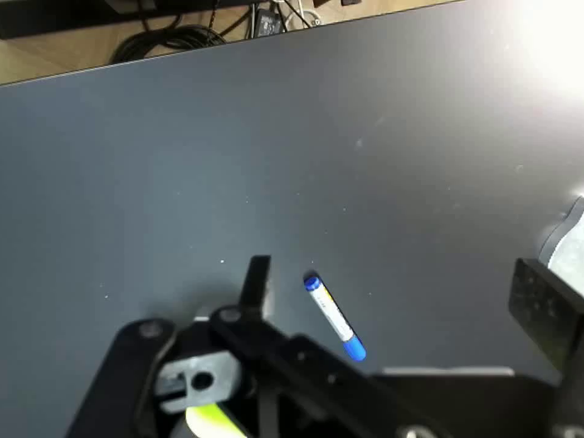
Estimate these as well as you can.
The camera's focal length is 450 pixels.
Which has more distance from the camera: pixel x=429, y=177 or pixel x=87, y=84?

pixel x=429, y=177

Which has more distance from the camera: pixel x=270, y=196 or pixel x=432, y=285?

pixel x=432, y=285

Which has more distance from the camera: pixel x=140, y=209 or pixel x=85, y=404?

pixel x=140, y=209

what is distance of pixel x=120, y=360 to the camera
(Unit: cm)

around 9.8 cm

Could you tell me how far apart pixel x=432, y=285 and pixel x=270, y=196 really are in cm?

around 24.2 cm

